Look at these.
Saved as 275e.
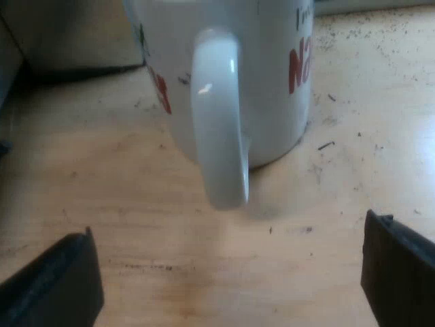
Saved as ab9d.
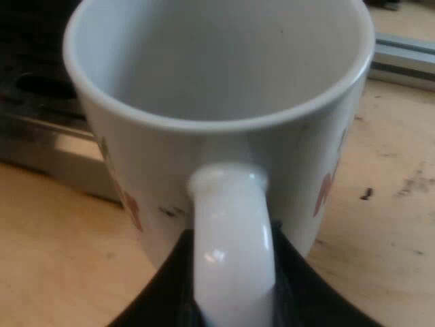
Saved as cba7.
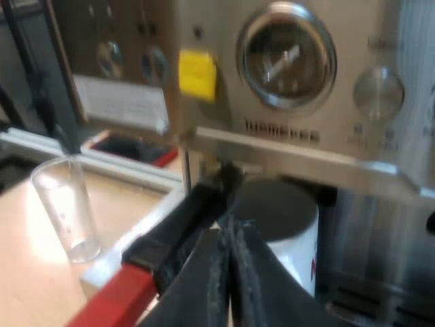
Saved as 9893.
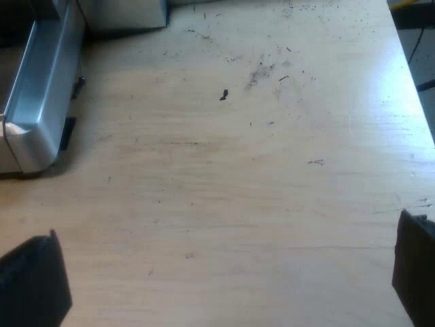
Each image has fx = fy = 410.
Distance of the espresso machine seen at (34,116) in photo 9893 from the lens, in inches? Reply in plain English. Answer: About 12.3 in.
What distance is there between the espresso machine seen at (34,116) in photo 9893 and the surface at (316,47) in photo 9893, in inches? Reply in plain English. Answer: 10.0 in
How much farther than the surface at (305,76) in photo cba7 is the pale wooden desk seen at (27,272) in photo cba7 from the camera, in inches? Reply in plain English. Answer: by 12.0 in
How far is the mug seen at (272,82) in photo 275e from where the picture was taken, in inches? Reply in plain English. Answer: 7.0 in from the camera.
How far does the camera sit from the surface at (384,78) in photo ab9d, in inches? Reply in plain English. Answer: Its depth is about 15.3 in.
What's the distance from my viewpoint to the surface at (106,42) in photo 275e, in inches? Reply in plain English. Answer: Looks like 10.7 in.
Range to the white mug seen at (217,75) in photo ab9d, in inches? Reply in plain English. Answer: Roughly 6.5 in from the viewpoint.
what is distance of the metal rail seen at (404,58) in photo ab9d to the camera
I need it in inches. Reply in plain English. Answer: 14.5 in or so.
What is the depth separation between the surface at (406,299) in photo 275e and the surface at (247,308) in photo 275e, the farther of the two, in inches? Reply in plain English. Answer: Close to 3.2 in.
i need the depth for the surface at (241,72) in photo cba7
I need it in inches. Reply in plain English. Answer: Around 7.7 in.
